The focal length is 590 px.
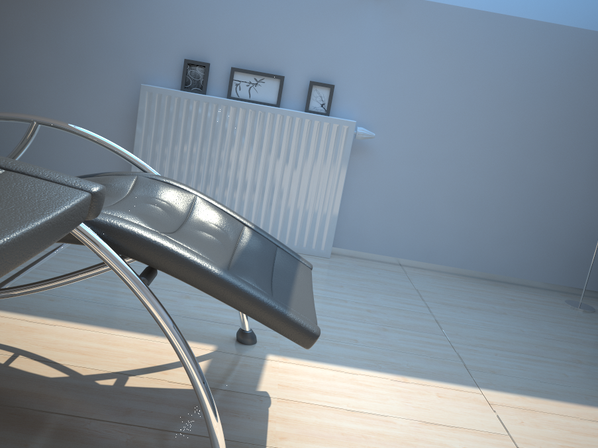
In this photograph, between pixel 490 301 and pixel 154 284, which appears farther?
pixel 490 301

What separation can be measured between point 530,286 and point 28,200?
3359 millimetres

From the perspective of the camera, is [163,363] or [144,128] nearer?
[163,363]

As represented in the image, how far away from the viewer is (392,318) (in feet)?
8.55

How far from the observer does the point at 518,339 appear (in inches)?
104

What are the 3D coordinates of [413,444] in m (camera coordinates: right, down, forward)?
(0.32, 0.61, 1.63)

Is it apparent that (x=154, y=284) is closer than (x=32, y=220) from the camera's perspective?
No

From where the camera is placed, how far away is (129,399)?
5.23 feet

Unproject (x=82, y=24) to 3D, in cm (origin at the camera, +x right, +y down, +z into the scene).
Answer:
(-120, -111, 324)

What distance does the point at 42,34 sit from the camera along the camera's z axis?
3.25 metres

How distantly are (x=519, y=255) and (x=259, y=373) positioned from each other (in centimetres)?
223

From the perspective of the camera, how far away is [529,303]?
10.6ft

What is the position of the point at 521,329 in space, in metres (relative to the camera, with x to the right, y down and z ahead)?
(1.04, 0.49, 2.78)

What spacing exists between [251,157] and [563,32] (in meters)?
1.86

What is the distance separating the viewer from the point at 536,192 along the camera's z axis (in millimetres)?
3473

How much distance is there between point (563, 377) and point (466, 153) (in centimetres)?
151

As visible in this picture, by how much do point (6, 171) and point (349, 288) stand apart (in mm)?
2209

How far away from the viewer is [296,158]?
3.29 m

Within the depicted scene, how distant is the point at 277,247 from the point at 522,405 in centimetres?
99

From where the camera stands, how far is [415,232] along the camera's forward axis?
11.5 ft

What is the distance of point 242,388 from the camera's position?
1.77m

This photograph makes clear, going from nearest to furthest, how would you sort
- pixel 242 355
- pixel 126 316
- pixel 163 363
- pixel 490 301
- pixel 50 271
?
pixel 163 363 < pixel 242 355 < pixel 126 316 < pixel 50 271 < pixel 490 301

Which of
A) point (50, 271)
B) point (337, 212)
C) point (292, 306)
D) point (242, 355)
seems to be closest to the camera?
point (292, 306)
